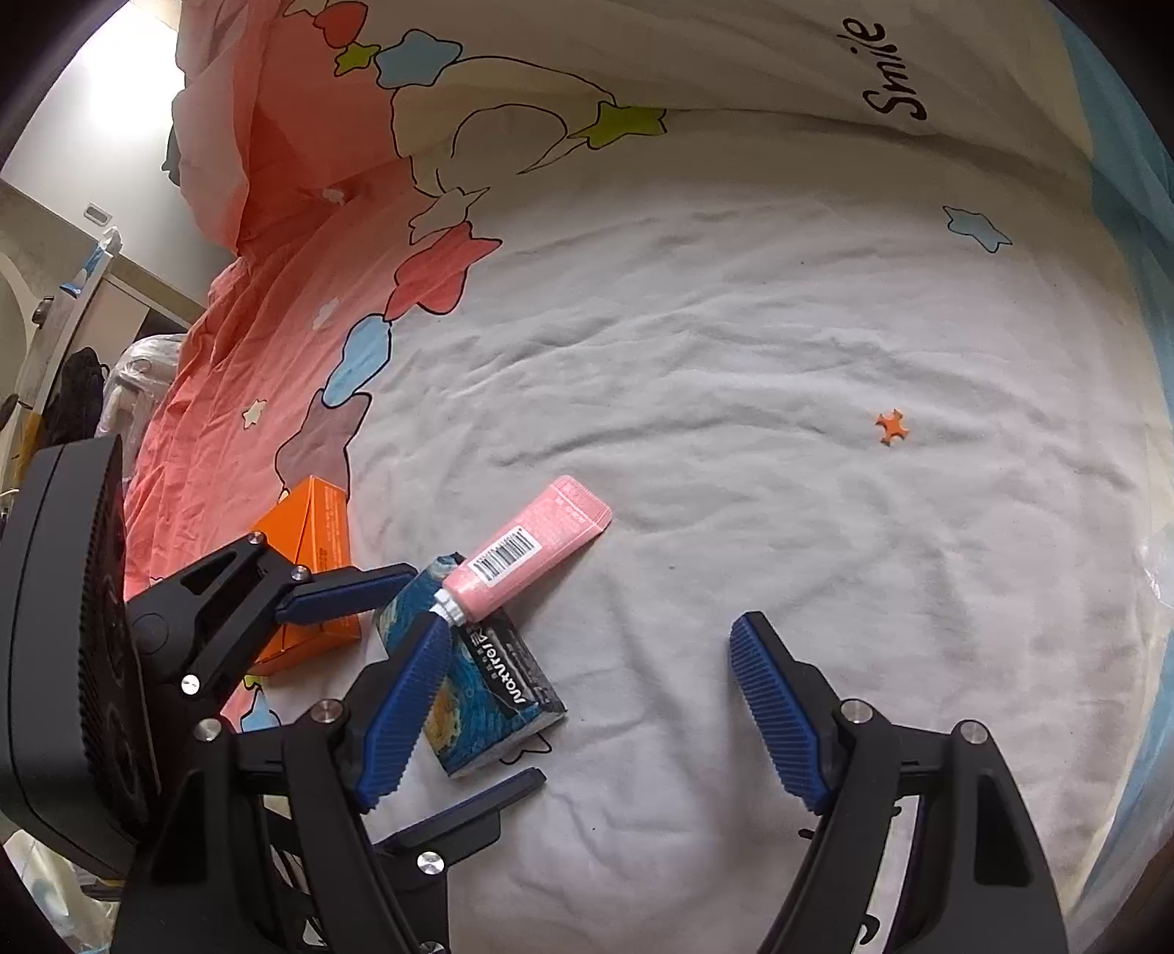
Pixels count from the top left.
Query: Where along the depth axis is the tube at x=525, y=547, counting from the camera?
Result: 5.4 in.
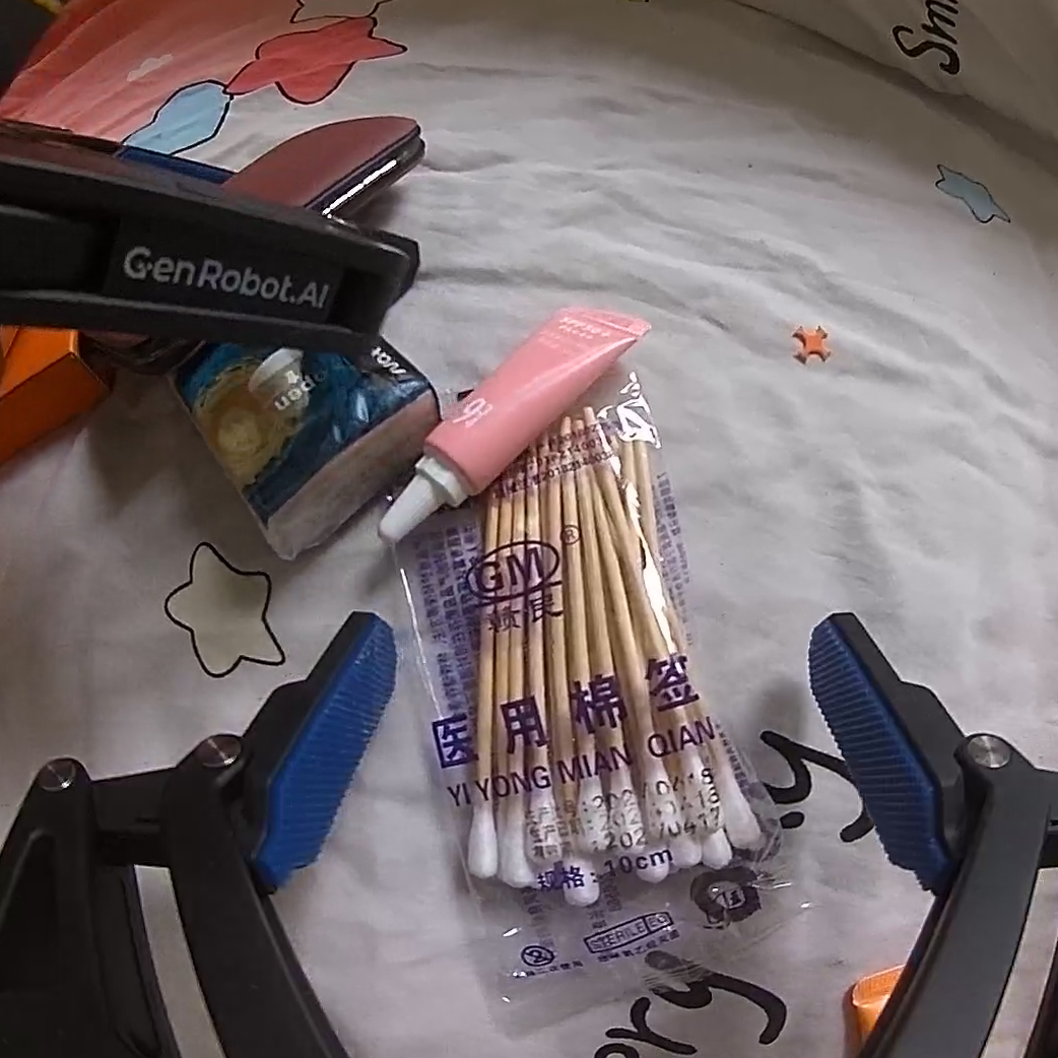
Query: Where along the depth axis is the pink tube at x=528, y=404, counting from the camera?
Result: 5.0 in.
